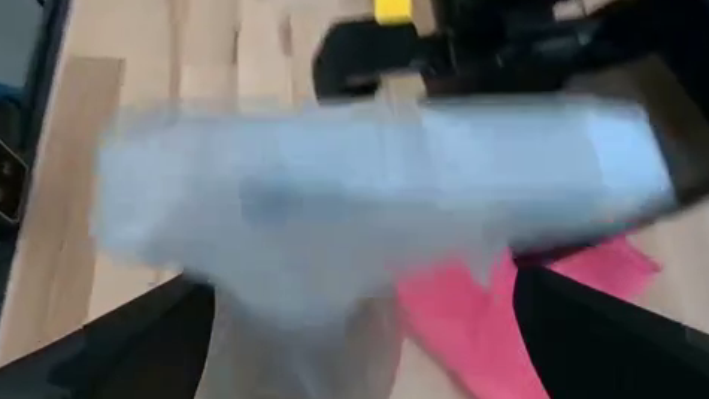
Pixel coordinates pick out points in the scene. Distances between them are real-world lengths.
Input: Distance, the spot at (103, 42) to the spot at (2, 223)? Roughly is fine.
Output: 179 millimeters
Input: Distance, the spot at (24, 180) to the spot at (700, 127)? Roughly is fine.
Output: 370 millimeters
Input: Distance, the spot at (542, 177) to the spot at (87, 50)? Roughly is fine.
Output: 407 millimeters
Input: Which is nearer to the camera, would you say: the spot at (666, 102) or the spot at (542, 177)?
Output: the spot at (542, 177)
Input: Would the spot at (2, 223) be more than 370 millimeters from the camera in this shot? (yes/no)
Output: no
Input: Is the spot at (24, 180) or is the spot at (87, 50) the farther one from the camera?
Output: the spot at (87, 50)
Input: Camera-wise, the spot at (700, 127) or the spot at (103, 42), which is closer?
Output: the spot at (700, 127)
